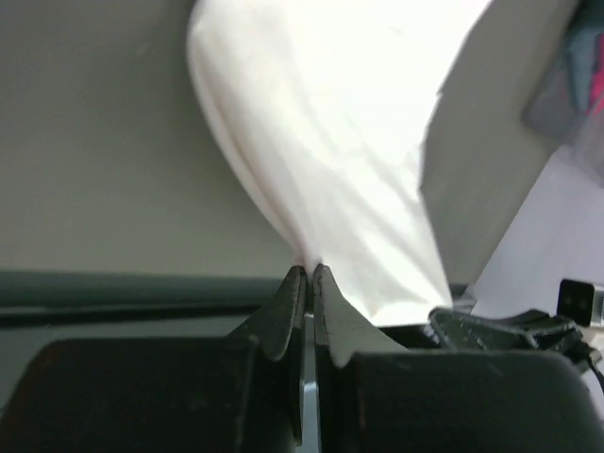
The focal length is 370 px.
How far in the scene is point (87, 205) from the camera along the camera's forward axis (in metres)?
0.223

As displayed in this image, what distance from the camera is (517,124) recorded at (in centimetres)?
52.7

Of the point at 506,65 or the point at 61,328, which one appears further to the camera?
the point at 506,65

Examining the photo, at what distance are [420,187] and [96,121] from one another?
34.8cm

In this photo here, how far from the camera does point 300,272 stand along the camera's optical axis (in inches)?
5.33

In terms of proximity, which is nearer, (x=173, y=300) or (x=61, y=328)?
(x=61, y=328)

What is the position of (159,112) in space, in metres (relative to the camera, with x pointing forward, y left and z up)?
(0.225, 0.090, 0.070)

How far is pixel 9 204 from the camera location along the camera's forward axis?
19.9 cm

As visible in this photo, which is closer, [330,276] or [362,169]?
[330,276]

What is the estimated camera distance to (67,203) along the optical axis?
216mm

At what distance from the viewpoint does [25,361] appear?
0.795 feet

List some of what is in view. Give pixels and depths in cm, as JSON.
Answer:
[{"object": "white cloth", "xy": [330, 142], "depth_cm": 25.6}]

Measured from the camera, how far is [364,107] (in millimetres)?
294

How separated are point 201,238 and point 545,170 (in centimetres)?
69.1

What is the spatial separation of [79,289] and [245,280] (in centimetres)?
13.3

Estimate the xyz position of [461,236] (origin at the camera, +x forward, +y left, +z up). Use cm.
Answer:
(58.3, -24.6, -1.5)

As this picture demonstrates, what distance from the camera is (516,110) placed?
1.662 feet

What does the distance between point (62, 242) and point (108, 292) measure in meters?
0.051
